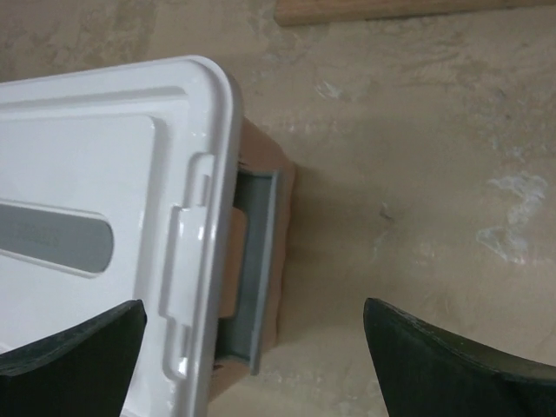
Q1. How long is a straight line from the fingertips to the lid? Measure in millimeters.
A1. It measures 138 millimetres.

